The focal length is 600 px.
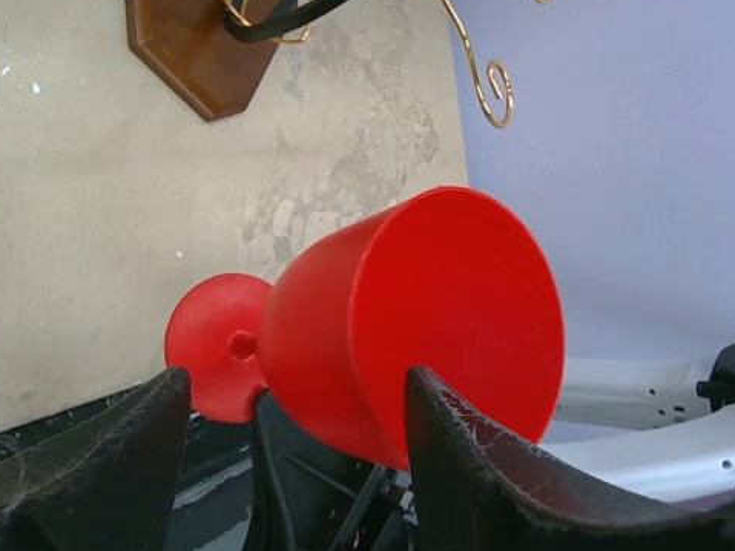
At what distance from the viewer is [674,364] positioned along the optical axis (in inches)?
20.16

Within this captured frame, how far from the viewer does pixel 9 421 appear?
0.387 m

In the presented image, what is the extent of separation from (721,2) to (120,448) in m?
0.851

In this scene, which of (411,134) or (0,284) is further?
(411,134)

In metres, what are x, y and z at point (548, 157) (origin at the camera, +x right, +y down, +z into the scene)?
(0.258, -0.169, 0.872)

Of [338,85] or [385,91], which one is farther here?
[385,91]

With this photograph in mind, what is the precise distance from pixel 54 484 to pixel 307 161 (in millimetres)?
576

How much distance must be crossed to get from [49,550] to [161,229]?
44.6 cm

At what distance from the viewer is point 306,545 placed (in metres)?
0.310

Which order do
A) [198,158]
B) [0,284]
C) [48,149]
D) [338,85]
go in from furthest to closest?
[338,85], [198,158], [48,149], [0,284]

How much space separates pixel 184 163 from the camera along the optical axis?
0.508 meters

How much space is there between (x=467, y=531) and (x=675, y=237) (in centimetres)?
80.8

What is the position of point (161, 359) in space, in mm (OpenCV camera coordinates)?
(-170, 70, 483)

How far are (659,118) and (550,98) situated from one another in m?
0.146

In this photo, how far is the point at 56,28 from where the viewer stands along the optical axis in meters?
0.422

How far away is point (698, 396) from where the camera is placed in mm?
485

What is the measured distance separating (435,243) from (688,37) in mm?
711

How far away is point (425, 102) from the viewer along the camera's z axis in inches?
32.33

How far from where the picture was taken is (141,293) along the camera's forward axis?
470 millimetres

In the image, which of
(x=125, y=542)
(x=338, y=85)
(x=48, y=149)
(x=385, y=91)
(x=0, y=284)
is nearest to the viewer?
(x=125, y=542)

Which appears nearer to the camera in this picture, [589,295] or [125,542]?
[125,542]

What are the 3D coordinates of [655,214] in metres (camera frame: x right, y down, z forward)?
(0.376, -0.080, 0.801)

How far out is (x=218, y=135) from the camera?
538 millimetres
